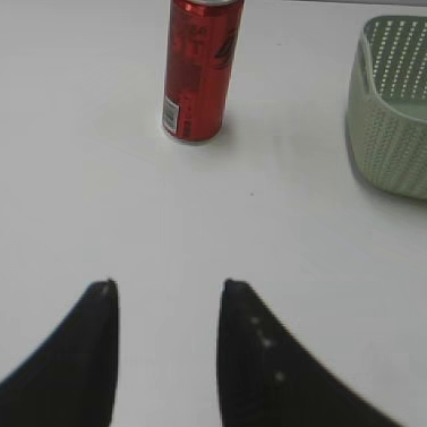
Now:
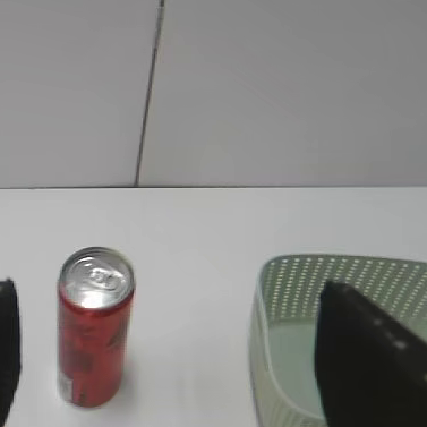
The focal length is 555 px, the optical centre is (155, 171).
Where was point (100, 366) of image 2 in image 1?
[205, 86]
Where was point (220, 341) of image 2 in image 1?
[317, 110]
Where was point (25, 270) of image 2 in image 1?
[130, 49]
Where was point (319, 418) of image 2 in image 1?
[423, 118]
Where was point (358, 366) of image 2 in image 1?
on the gripper
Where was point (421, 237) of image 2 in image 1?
out of view
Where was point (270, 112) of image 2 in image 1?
out of view
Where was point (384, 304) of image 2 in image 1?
out of view
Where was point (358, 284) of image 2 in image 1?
out of view
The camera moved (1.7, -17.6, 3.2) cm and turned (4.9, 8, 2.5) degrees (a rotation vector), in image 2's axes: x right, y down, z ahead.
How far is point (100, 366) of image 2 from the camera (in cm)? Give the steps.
Same point in image 1: (205, 86)
Lens distortion: small
Without the rotation = (205, 86) rotated by (-4.9, -8, -2.5) degrees = (125, 134)
Disparity in y = 134 - 366 = -232 px
Pixels from centre = 134 - 171 = -37 px
Depth = (focal length * move down - pixels from centre * move ahead) / disparity = (555 * (-17.6) - (-37) * 3.2) / (-232) = (-9768 - (-118.4)) / (-232) = -9649.6 / (-232) = 41.6 cm
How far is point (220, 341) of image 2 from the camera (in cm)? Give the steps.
Same point in image 1: (317, 110)
Lens distortion: small
Without the rotation = (317, 110) rotated by (-4.9, -8, -2.5) degrees = (233, 154)
Disparity in y = 154 - 341 = -187 px
Pixels from centre = 154 - 171 = -17 px
Depth = (focal length * move down - pixels from centre * move ahead) / disparity = (555 * (-17.6) - (-17) * 3.2) / (-187) = (-9768 - (-54.4)) / (-187) = -9713.6 / (-187) = 51.9 cm
